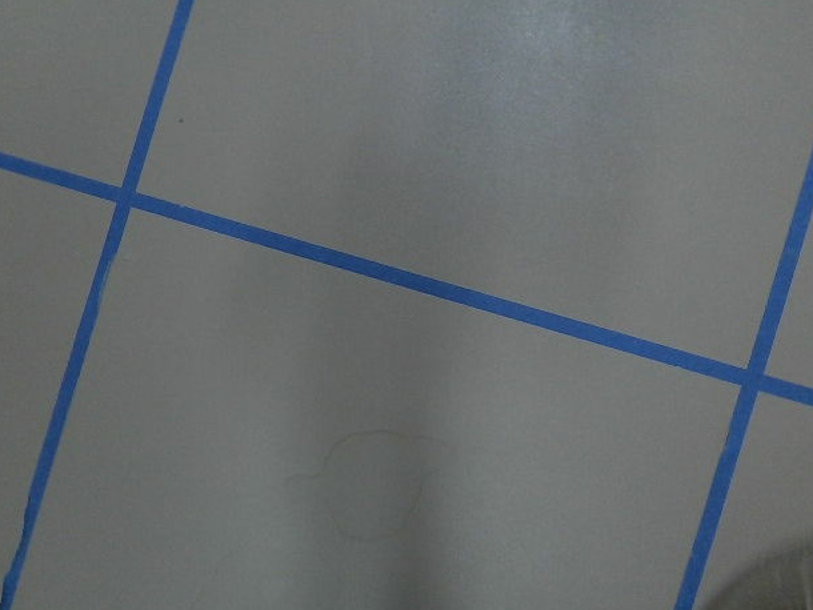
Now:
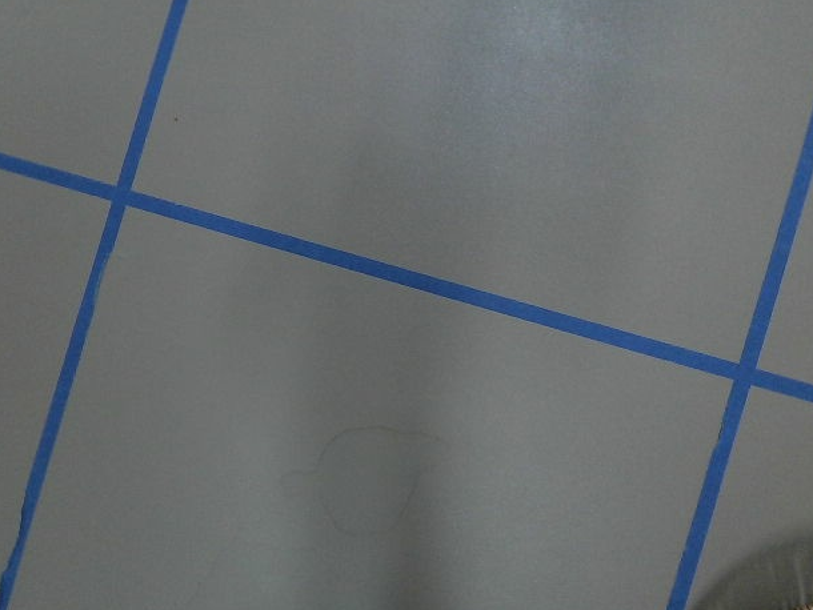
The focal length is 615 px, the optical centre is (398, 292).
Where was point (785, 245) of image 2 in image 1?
[794, 250]
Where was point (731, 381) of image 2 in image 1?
[738, 387]
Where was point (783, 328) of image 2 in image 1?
[791, 333]
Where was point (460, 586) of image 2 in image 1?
[464, 591]
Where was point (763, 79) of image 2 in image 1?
[772, 82]
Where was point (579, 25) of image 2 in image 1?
[587, 28]
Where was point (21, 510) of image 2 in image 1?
[25, 512]
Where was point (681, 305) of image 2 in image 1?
[689, 310]
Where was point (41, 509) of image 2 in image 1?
[45, 511]
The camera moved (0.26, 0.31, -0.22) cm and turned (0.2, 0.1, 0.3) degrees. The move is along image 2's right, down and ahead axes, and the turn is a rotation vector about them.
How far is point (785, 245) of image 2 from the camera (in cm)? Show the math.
Same point in image 1: (794, 250)
Lens distortion: small
Corrected for the turn = (794, 250) rotated by (-0.2, -0.1, -0.3) degrees = (792, 250)
Parallax in x = 792 - 785 = 7 px, too small to triangulate
Depth by eye ≈ 36.4 cm
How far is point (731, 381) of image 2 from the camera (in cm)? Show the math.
Same point in image 1: (738, 387)
Lens distortion: small
Corrected for the turn = (738, 387) rotated by (-0.2, -0.1, -0.3) degrees = (737, 387)
Parallax in x = 737 - 731 = 6 px, too small to triangulate
Depth by eye ≈ 36.5 cm
